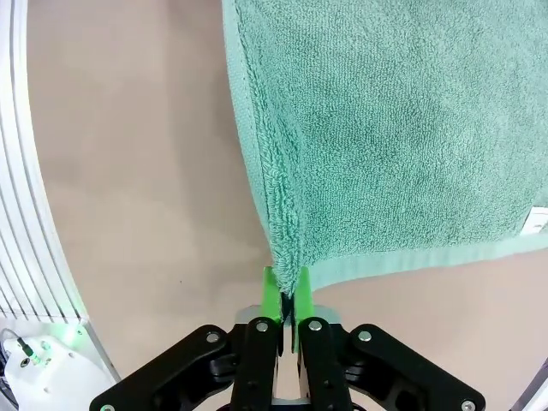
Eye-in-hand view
closest to cam between pixel [192, 254] and pixel [297, 261]?
Answer:
pixel [297, 261]
What distance separates pixel [459, 59] from pixel [297, 261] in centimetres?
Answer:
15.4 centimeters
Which one is more distant from the lens: pixel [247, 71] or pixel [336, 204]?
Answer:
pixel [336, 204]
How far away from the viewer does pixel [459, 59] sit in centimetres?
Answer:
14.8 centimeters
For the log: distance between pixel [173, 183] and pixel [336, 204] in centimetres?
Answer:
9.5 centimeters
Find the distance between pixel [316, 75] and the camera. Measure in centimetres.
Answer:
14.8 centimeters
What's the depth of pixel [173, 183] in this frame in centimetres?
Answer:
16.9 centimeters
